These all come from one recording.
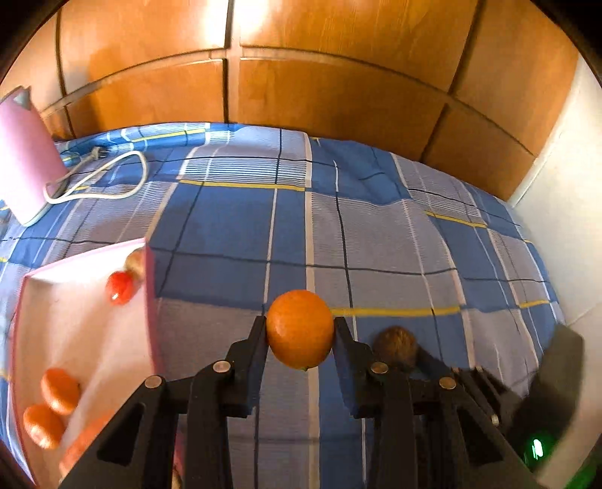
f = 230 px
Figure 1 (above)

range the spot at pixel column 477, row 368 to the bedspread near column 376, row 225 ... 0.200 m
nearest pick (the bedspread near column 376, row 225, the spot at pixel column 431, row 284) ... The spot at pixel column 431, row 284
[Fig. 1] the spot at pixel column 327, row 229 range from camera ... 0.255 m
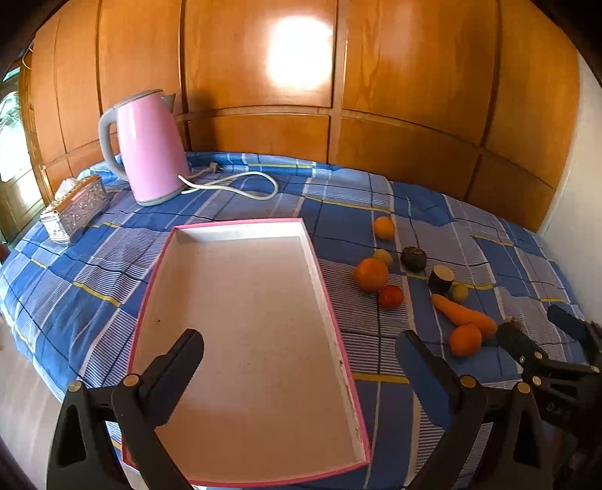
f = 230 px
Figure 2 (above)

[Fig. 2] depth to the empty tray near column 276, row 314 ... 0.240 m
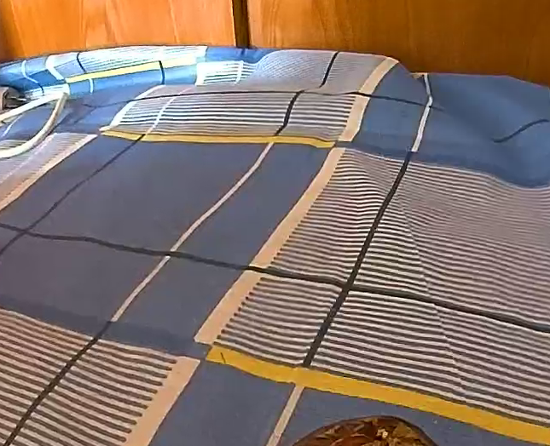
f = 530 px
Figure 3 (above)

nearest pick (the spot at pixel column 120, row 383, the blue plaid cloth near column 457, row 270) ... The spot at pixel column 120, row 383
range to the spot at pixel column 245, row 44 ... 0.457 m
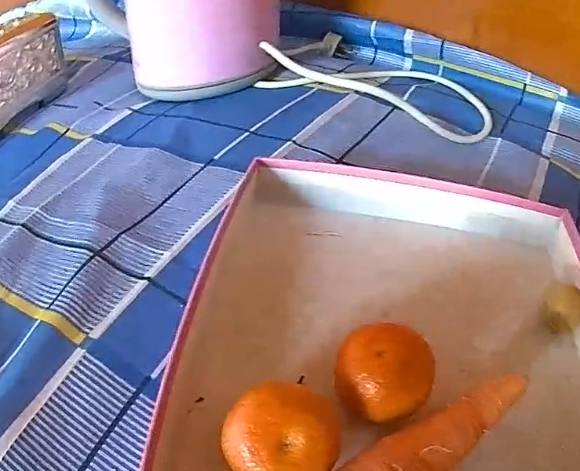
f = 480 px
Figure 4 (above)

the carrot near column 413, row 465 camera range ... 0.140 m
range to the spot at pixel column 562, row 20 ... 0.418 m
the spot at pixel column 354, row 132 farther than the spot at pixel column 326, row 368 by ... 0.172 m
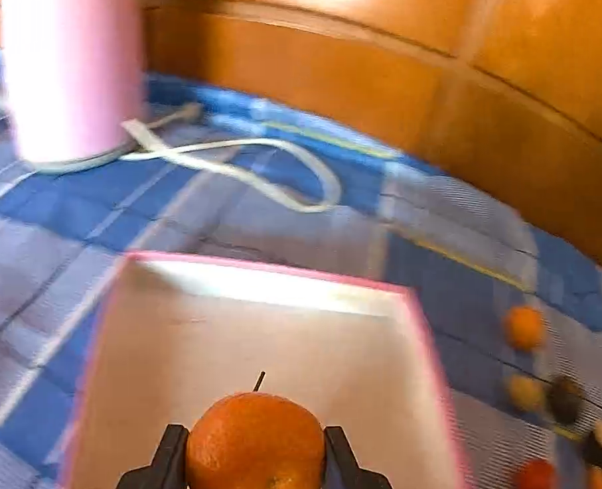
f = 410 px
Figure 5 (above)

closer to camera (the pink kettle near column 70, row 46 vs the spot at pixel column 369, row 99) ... The pink kettle near column 70, row 46
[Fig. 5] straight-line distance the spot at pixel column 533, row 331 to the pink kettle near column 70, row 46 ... 0.467 m
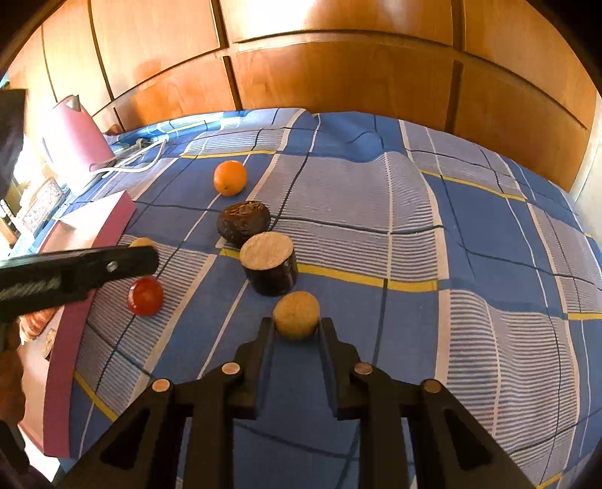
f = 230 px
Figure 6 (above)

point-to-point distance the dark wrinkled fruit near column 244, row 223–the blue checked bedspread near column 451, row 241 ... 0.158 m
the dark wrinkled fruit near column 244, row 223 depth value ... 0.172 m
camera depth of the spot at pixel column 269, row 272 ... 0.136 m
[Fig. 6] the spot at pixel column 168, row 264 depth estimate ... 0.178 m
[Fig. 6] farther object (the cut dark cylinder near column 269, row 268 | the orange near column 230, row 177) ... The orange
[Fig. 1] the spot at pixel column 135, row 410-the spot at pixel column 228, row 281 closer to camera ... The spot at pixel column 135, row 410
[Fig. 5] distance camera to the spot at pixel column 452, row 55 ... 0.425 m
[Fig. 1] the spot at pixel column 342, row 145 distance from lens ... 0.346 m
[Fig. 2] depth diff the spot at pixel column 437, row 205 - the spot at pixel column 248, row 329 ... 0.196 m
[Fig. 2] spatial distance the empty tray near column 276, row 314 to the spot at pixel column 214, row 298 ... 0.074 m
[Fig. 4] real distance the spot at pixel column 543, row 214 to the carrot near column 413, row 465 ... 0.183 m
